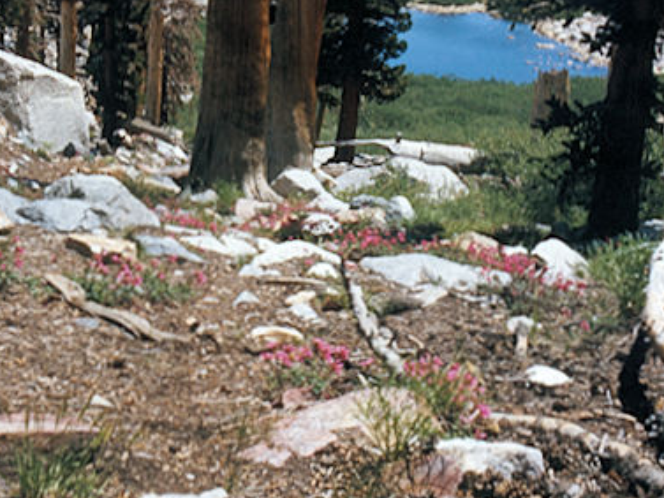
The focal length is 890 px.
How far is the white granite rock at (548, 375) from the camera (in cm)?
467.6
